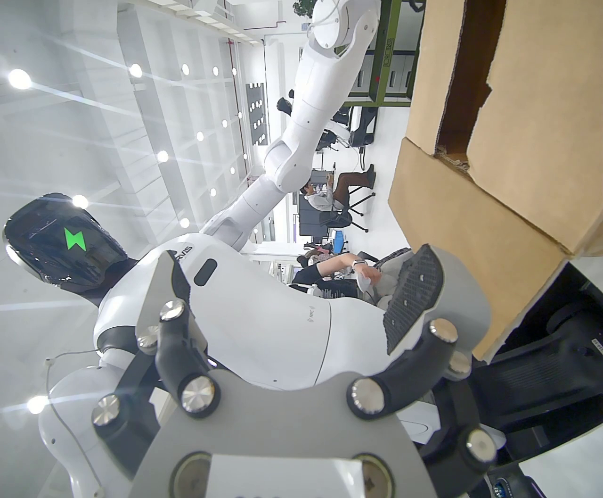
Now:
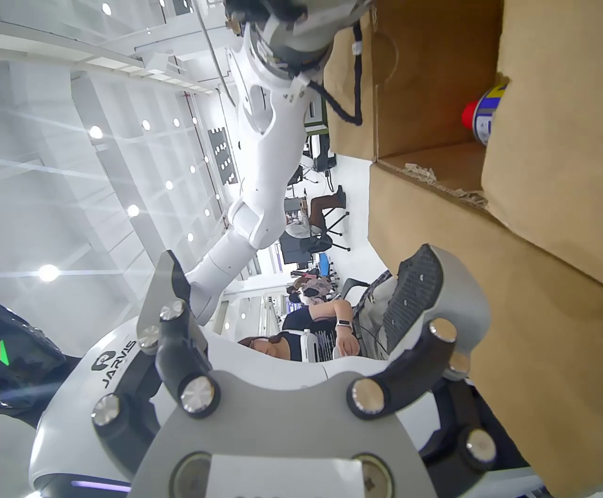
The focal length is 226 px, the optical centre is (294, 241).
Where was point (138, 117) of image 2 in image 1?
[179, 60]
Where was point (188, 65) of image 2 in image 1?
[237, 10]
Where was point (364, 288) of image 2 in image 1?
[373, 263]
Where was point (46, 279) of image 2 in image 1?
[77, 207]
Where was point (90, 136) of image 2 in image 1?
[130, 74]
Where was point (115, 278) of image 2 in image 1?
[139, 219]
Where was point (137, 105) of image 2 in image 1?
[179, 48]
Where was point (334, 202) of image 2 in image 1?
[362, 180]
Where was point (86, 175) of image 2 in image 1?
[123, 113]
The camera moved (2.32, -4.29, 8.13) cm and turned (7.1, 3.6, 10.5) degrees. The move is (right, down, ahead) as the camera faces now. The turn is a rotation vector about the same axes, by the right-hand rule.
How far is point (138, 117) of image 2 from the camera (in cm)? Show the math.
Match in image 1: (179, 60)
Lens distortion: too large to triangulate
Depth by eye ≈ 443.7 cm
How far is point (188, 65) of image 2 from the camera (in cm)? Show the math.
Match in image 1: (237, 10)
Lens distortion: too large to triangulate
Depth by eye ≈ 540.3 cm
